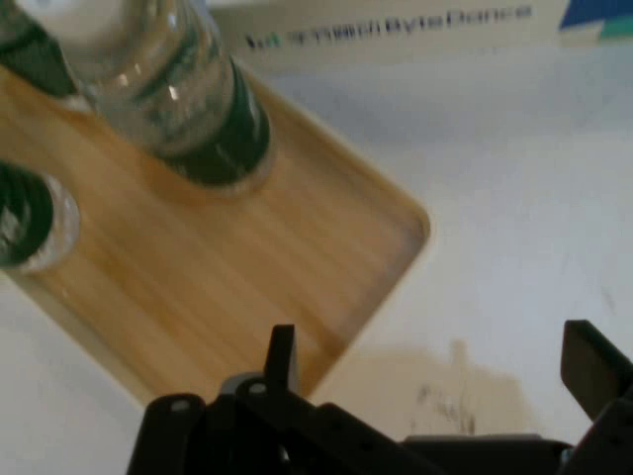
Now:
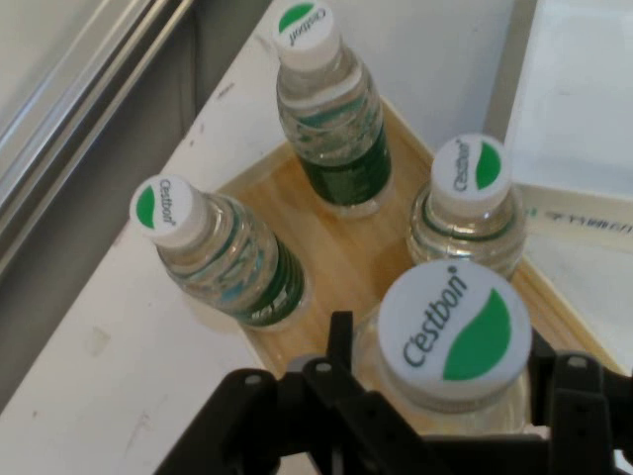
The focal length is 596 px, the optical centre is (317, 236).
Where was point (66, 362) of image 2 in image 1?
out of view
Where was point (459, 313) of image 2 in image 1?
out of view
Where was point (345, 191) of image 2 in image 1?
[55, 80]
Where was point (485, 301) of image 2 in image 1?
out of view
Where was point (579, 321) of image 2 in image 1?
[359, 149]
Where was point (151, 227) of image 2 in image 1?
out of view
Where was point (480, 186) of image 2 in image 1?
out of view
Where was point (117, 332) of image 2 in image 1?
out of view
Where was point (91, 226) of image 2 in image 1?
out of view
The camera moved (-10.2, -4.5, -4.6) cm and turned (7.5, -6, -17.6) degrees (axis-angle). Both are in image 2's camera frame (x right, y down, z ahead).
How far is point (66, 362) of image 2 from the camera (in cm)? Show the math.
Same point in image 1: out of view, so can't triangulate
Estimated depth ≈ 47.6 cm
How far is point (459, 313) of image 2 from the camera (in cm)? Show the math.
Same point in image 1: out of view, so can't triangulate
Estimated depth ≈ 15.0 cm
